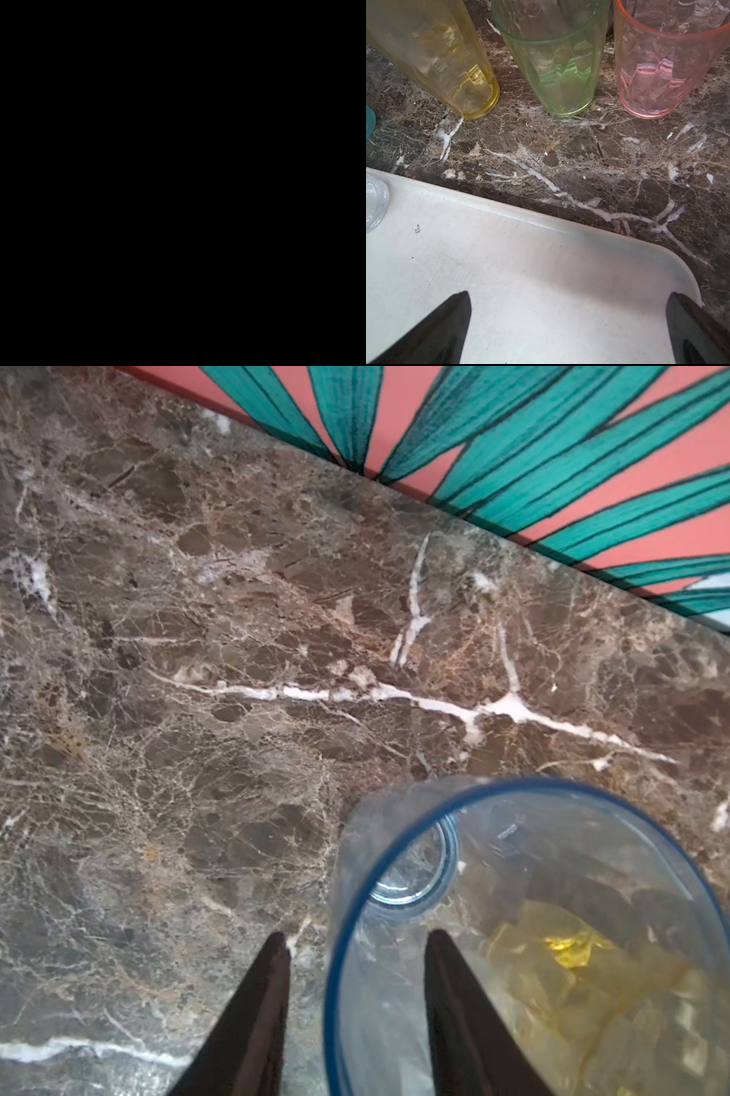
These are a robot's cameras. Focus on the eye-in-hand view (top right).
L/R of the flat cream tray located at (530,252) w.r.t. gripper:
left
